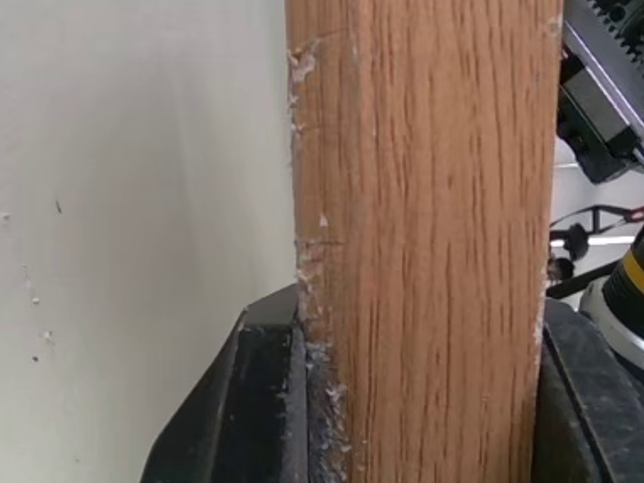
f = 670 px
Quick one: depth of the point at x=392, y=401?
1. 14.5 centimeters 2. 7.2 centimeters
2
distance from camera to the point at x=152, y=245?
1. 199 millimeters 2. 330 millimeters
1
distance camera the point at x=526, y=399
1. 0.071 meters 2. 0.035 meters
1
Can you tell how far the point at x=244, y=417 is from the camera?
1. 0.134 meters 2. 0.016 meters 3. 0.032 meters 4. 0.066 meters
4
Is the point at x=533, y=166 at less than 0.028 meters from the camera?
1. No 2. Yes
1
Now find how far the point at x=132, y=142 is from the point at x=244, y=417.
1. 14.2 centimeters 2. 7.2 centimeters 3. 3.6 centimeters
1
